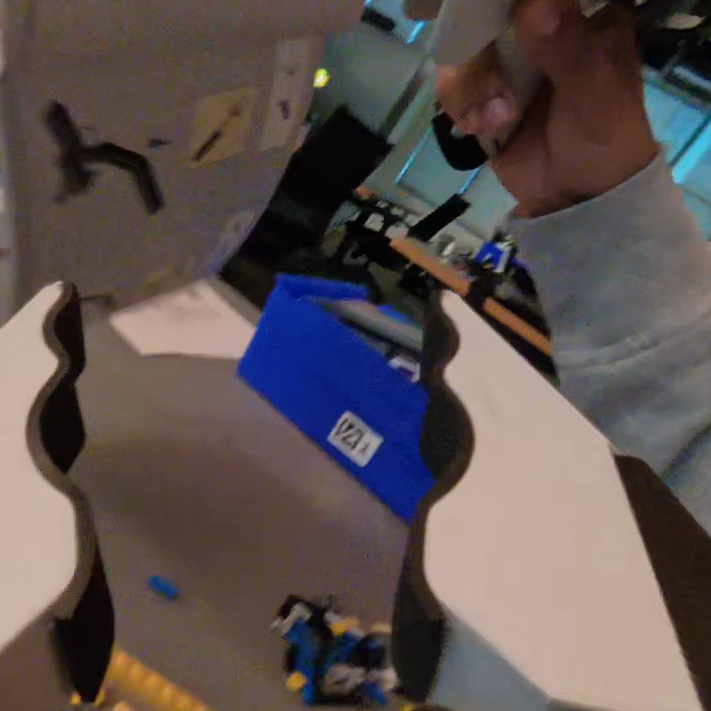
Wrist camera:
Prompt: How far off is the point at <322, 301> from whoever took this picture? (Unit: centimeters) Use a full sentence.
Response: The camera is separated from the point at <322, 301> by 67.3 cm.

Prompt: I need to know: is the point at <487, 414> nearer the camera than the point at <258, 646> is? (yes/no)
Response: yes

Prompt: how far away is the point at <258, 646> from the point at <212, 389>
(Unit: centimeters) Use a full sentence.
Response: distance from the point at <212, 389> to the point at <258, 646> is roughly 27.1 cm

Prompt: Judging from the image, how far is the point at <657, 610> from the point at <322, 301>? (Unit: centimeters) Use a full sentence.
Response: Going straight from the point at <657, 610> to the point at <322, 301> covers 60.6 cm.

